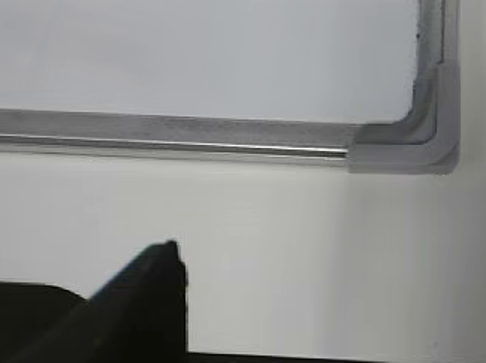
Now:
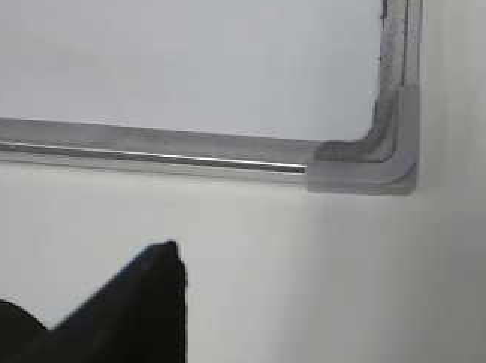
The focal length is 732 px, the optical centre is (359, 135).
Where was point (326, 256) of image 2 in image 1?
[370, 239]
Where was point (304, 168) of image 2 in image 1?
[344, 152]
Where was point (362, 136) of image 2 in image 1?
[402, 117]
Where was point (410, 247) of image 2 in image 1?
[454, 228]
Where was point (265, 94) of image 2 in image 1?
[302, 77]
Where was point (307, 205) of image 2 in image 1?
[348, 187]
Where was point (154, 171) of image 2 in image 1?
[197, 158]
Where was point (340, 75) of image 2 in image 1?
[377, 54]
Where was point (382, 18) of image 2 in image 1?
out of view
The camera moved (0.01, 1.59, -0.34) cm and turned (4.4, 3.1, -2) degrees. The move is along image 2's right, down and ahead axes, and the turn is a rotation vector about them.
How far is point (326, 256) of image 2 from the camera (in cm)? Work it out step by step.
Match in image 1: (370, 239)
Lens distortion: small
Corrected for the turn = (370, 239) rotated by (-4.4, -3.1, 2) degrees = (326, 297)
Parallax in y = 297 - 256 = 41 px
Pixels from centre = 297 - 135 = 162 px
Depth = (focal length * move down - pixels from centre * move ahead) / parallax = (732 * 1.59 - 162 * (-0.34)) / 41 = (1163.88 - (-55.08)) / 41 = 1218.96 / 41 = 29.7 cm
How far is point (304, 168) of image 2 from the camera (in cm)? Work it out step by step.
Match in image 1: (344, 152)
Lens distortion: small
Corrected for the turn = (344, 152) rotated by (-4.4, -3.1, 2) degrees = (303, 207)
Parallax in y = 207 - 168 = 39 px
Pixels from centre = 207 - 135 = 72 px
Depth = (focal length * move down - pixels from centre * move ahead) / parallax = (732 * 1.59 - 72 * (-0.34)) / 39 = (1163.88 - (-24.48)) / 39 = 1188.36 / 39 = 30.5 cm
